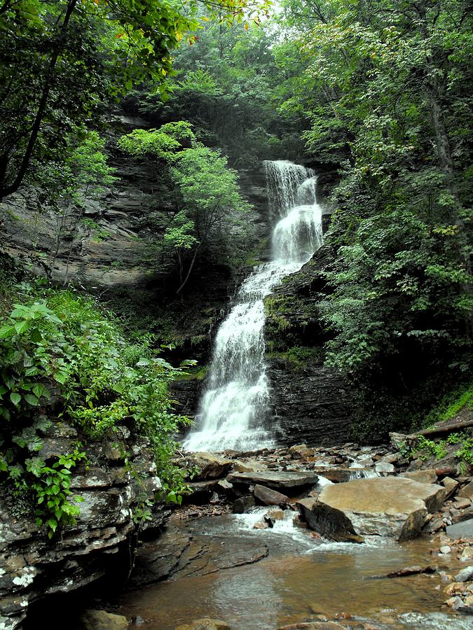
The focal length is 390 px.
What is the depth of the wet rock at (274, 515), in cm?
628.1
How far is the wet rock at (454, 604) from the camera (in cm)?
304.2
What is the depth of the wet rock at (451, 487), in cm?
595.1
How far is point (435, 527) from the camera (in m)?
4.969
